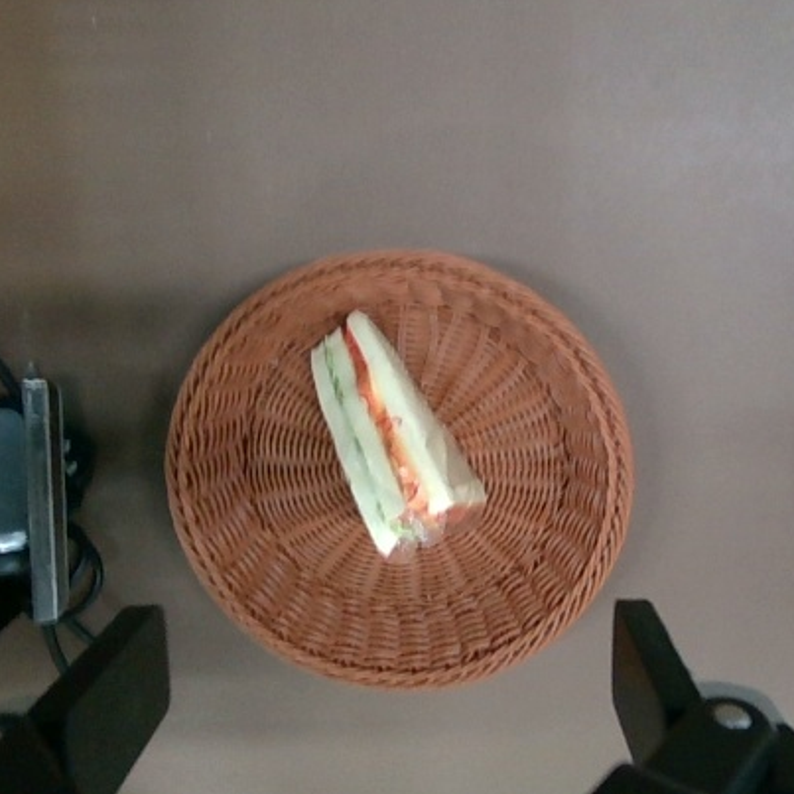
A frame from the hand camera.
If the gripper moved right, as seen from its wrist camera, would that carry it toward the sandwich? no
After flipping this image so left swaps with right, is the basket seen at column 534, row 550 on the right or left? left
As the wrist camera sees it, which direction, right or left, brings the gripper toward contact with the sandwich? left
